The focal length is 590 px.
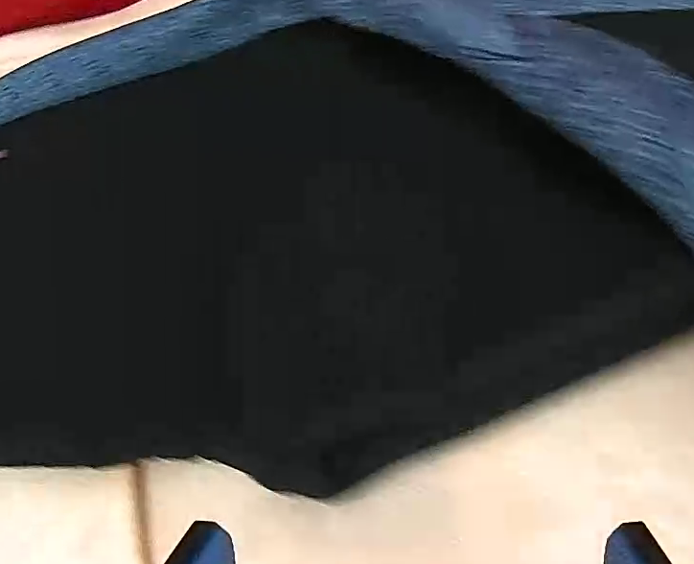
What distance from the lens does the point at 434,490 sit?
0.538ft

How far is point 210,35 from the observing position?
0.253 meters

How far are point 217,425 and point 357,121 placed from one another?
0.392 feet

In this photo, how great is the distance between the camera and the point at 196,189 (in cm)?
22.3

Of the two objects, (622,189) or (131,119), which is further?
(131,119)

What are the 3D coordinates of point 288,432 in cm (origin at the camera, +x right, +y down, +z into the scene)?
(-1.7, 4.2, 16.4)

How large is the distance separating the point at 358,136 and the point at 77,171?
0.127 metres

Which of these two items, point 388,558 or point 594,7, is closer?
point 388,558

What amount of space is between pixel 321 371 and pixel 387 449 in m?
0.029

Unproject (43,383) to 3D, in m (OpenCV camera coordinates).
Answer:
(-0.115, 0.034, 0.199)

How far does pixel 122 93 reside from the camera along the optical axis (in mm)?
254

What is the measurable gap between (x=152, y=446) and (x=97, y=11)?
26.4 centimetres

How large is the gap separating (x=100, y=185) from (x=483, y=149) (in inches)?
6.16

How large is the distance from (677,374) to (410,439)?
89 millimetres

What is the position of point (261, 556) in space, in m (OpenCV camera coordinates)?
(-0.028, 0.082, 0.164)

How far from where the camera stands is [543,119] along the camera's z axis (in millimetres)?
192

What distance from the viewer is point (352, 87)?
0.744ft

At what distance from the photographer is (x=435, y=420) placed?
0.159 meters

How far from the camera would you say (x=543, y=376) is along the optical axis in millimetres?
159

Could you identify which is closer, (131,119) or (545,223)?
(545,223)

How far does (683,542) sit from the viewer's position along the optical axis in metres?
0.145
